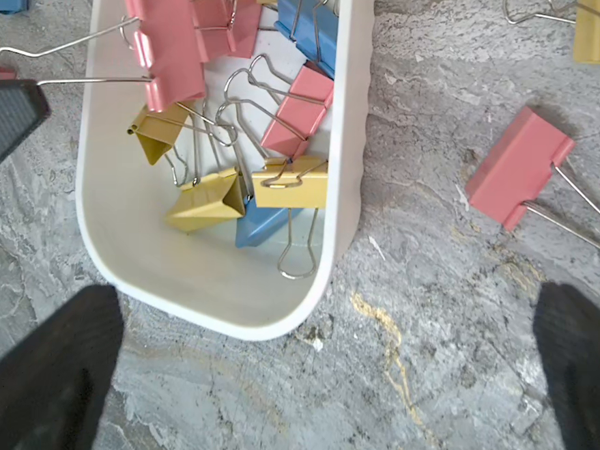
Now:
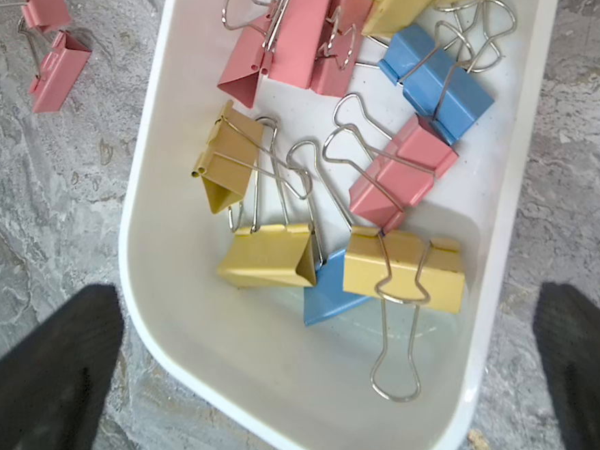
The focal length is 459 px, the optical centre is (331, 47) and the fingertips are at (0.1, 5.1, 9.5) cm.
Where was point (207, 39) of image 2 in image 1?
[131, 34]
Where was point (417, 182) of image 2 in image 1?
[312, 114]
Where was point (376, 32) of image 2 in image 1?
[266, 0]
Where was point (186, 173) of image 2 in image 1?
[123, 132]
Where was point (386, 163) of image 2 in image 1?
[285, 101]
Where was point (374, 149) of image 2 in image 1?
[279, 96]
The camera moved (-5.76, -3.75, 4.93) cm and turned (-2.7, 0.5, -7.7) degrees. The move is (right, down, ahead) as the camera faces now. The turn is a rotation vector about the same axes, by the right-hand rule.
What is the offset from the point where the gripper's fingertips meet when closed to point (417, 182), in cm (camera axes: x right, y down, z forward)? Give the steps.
In image 1: (312, 114)
Lens distortion: small
With the camera's turn undone = (312, 114) rotated by (2.7, -0.5, 7.7) degrees = (301, 89)
Parallax in x = 301 - 417 = -116 px
Pixels from centre = 301 - 331 = -30 px
Depth = (focal length * move right - pixels from centre * move ahead) / parallax = (459 * (-5.76) - (-30) * 4.93) / (-116) = (-2643.84 - (-147.9)) / (-116) = -2495.94 / (-116) = 21.5 cm
Right of the camera ≈ 4.0 cm
Down from the camera ≈ 5.9 cm
From the fingertips = (right, down, depth) - fingertips = (4.0, 5.9, 21.5) - (0.1, 5.1, 9.5) = (3.9, 0.8, 12.0) cm
If I closed now, would that point be between the fingertips? no
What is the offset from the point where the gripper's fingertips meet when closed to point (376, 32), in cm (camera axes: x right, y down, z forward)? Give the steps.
In image 1: (266, 0)
Lens distortion: small
With the camera's turn undone = (266, 0) rotated by (2.7, -0.5, 7.7) degrees = (270, -31)
Parallax in x = 270 - 376 = -106 px
Pixels from centre = 270 - 331 = -61 px
Depth = (focal length * move right - pixels from centre * move ahead) / parallax = (459 * (-5.76) - (-61) * 4.93) / (-106) = (-2643.84 - (-300.73)) / (-106) = -2343.11 / (-106) = 22.1 cm
Right of the camera = (x - centre x) * depth / focal length = (376 - 331) * 22.1 / 459 = 2.2 cm
Down from the camera = (y - centre y) * depth / focal length = (32 - 47) * 22.1 / 459 = -0.7 cm
From the fingertips = (right, down, depth) - fingertips = (2.2, -0.7, 22.1) - (0.1, 5.1, 9.5) = (2.1, -5.8, 12.6) cm
If I closed now, would that point be between the fingertips? no
